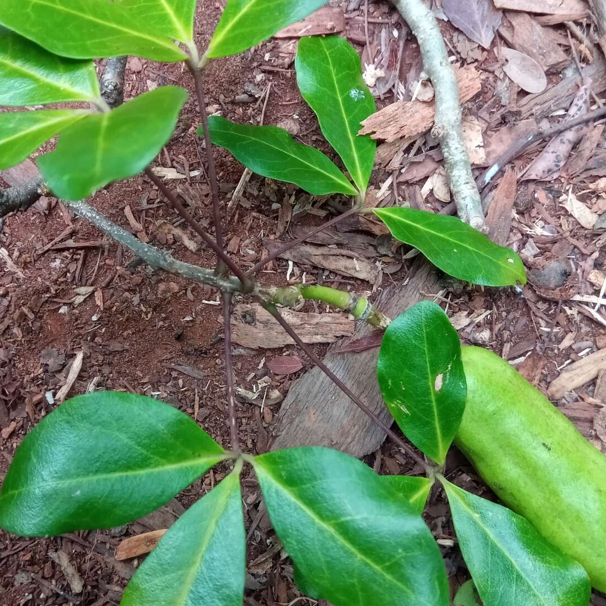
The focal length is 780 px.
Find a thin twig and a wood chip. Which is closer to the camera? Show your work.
Thin twig: at (347, 390), depth ≈ 24.0 cm
Wood chip: at (274, 336), depth ≈ 27.9 cm
Depths: 24.0 < 27.9
Answer: thin twig
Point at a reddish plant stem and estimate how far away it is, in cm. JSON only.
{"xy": [209, 160], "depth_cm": 22.7}
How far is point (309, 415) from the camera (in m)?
0.269
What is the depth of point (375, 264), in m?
0.289
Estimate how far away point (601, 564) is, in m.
0.243
